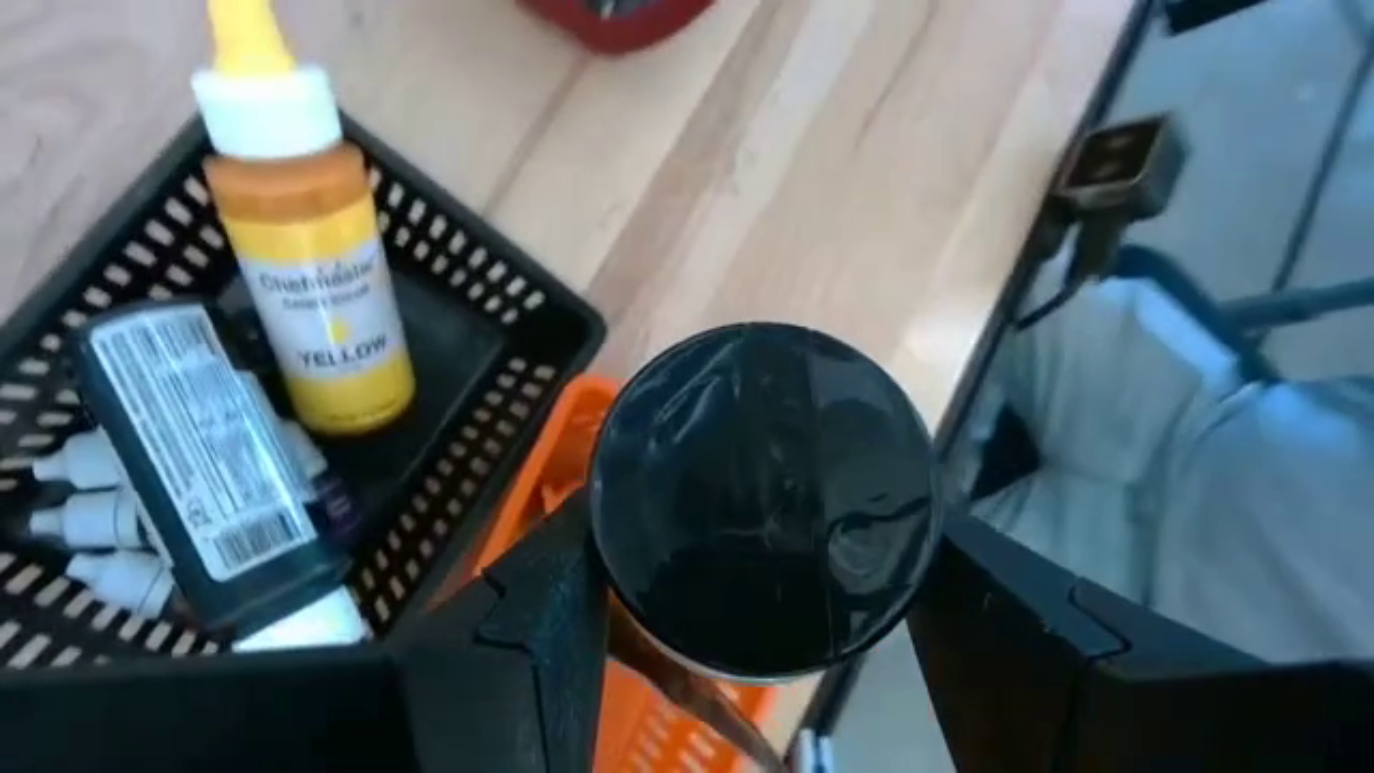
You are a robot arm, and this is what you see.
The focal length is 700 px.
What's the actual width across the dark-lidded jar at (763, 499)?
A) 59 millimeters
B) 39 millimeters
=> B)
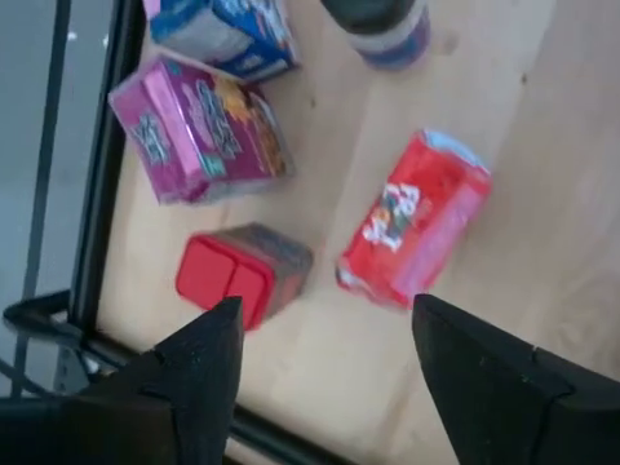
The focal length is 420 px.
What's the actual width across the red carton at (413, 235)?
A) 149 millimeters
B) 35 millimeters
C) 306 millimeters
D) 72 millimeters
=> B)
